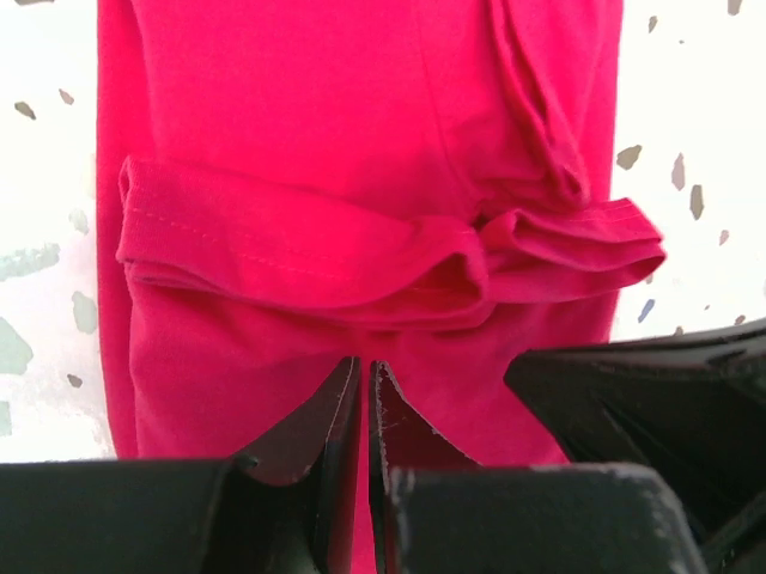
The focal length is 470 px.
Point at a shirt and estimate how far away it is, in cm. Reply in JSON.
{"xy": [359, 144], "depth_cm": 16.8}
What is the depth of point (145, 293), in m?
0.134
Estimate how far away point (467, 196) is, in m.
0.186
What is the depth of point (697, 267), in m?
0.272
